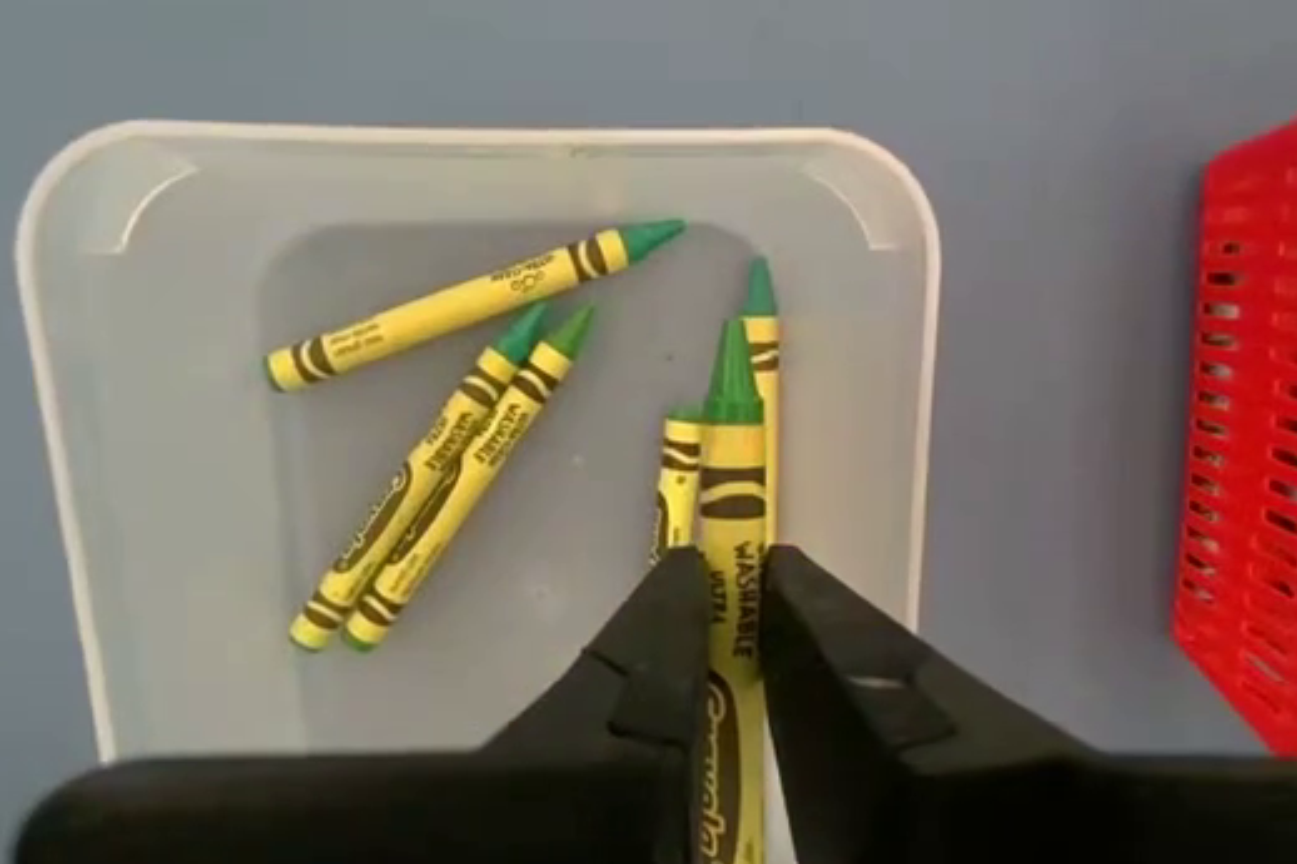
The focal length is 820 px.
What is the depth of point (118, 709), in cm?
18.6
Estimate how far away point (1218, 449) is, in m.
0.19
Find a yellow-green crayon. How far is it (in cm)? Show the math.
Position in the image: (594, 259)
Edge pixels: (269, 376), (682, 224)
Size in the image = √((682 − 269)² + (376 − 224)²) = 440 px
Actual size ≈ 9.2 cm
Distance from the camera = focal length × actual size ÷ size in the image = 820 × 9.2 ÷ 440 = 17.1 cm
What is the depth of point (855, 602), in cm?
8.3
